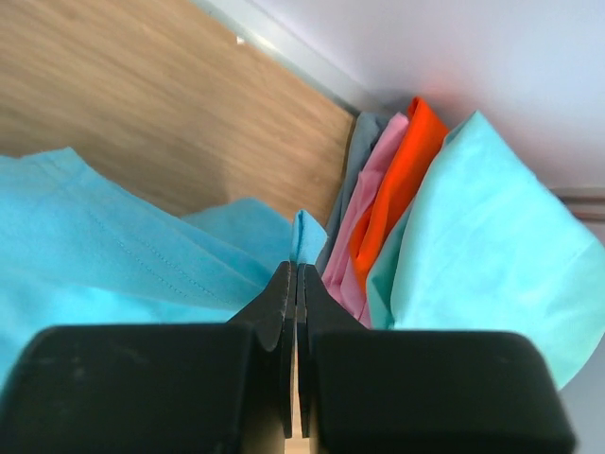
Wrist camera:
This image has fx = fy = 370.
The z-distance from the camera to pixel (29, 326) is 21.3 centimetres.
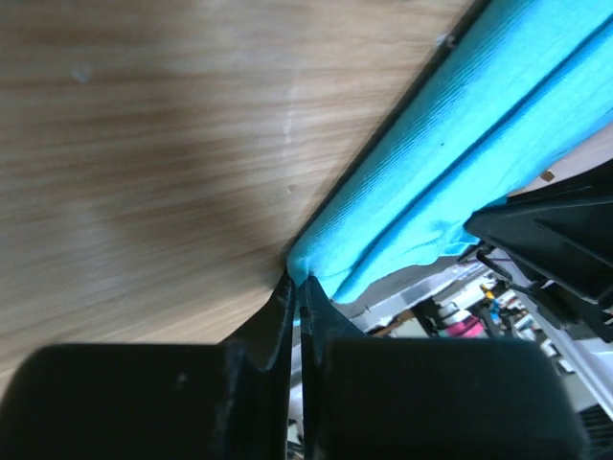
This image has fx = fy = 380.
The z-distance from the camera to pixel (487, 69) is 7.8 centimetres.
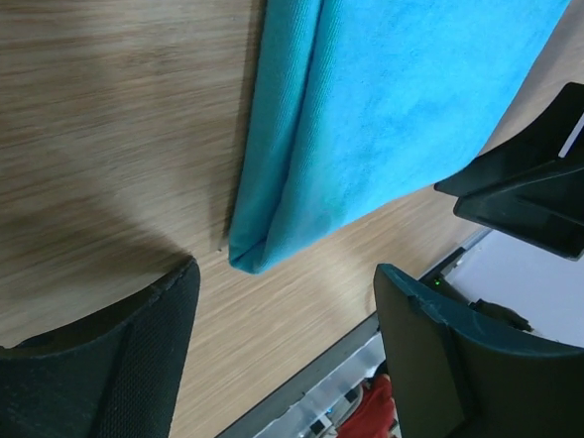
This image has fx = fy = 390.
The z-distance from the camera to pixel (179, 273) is 12.4 centimetres.
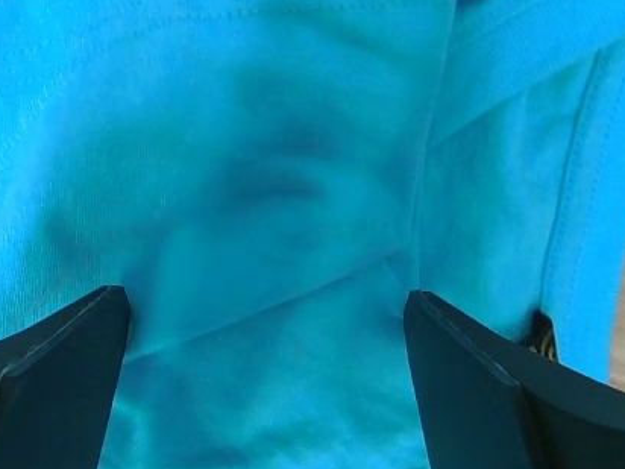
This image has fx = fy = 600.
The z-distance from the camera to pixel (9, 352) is 9.5 centimetres.
